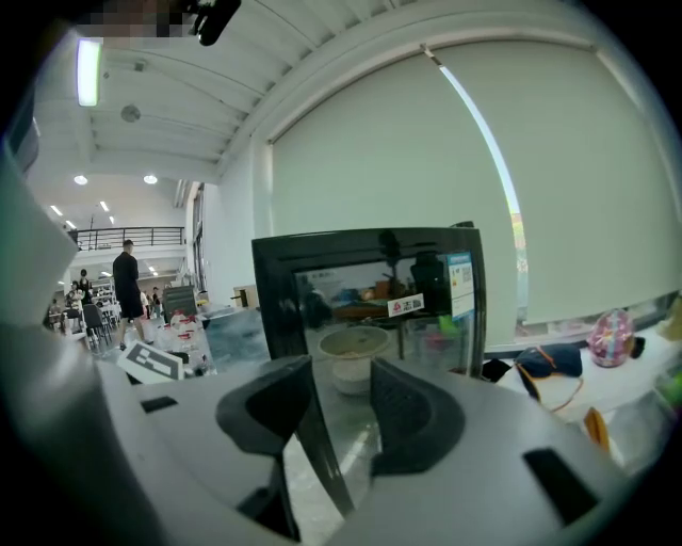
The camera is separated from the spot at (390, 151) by 81.5 cm.
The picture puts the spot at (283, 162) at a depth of 134.7 cm.
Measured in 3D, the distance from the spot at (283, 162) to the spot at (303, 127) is 38.7 cm.
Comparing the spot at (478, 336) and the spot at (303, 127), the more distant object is the spot at (303, 127).
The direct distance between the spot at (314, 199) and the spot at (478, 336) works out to 125.4 cm.
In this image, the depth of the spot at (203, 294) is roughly 276.9 cm.
